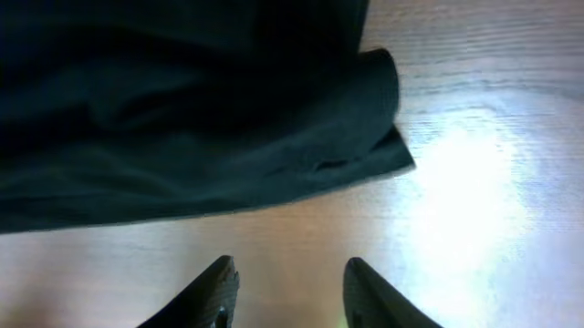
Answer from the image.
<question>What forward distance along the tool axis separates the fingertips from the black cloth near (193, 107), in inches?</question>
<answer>around 3.7 inches</answer>
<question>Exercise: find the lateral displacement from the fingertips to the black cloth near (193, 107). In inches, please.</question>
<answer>left: 2.2 inches</answer>
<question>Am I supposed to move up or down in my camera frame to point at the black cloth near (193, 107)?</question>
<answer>up</answer>
